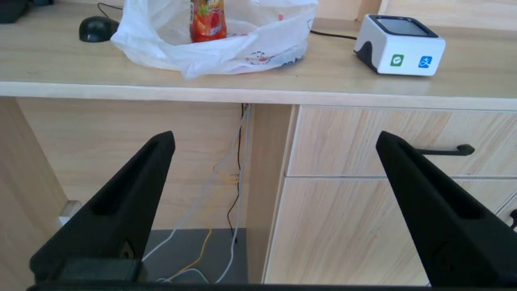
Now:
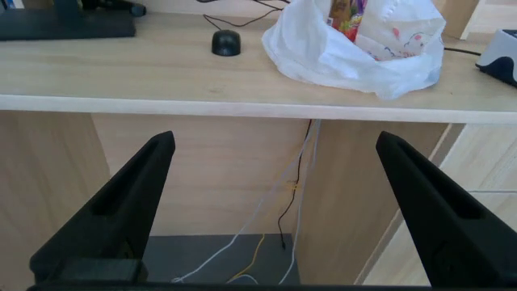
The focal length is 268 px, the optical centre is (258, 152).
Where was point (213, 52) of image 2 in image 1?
[80, 38]
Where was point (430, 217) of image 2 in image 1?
on the gripper
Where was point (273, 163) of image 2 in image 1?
[212, 156]
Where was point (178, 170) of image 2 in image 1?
[119, 163]
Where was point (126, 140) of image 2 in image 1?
[60, 132]
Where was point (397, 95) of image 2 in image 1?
[196, 73]
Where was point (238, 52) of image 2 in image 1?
[107, 38]
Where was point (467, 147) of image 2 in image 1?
[312, 130]
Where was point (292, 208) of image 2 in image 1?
[240, 202]
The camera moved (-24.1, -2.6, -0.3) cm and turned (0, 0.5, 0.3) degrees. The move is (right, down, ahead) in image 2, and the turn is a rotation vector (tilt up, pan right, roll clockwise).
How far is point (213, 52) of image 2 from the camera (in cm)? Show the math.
In image 1: (80, 38)
Lens distortion: small
With the camera's turn undone = (80, 38) rotated by (0, -0.5, -0.3) degrees = (76, 38)
Parallax in x = 76 − 213 = -137 px
Pixels from centre = 76 − 258 = -182 px
Depth = (focal length × move right − pixels from centre × move ahead) ÷ parallax = (268 × (-24.1) − (-182) × (-0.3)) ÷ (-137) = (-6458.8 − 54.6) ÷ (-137) = -6513.4 ÷ (-137) = 47.5 cm
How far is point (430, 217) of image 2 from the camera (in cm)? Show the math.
In image 1: it moves with the camera, so can't triangulate
Depth by eye ≈ 9.2 cm
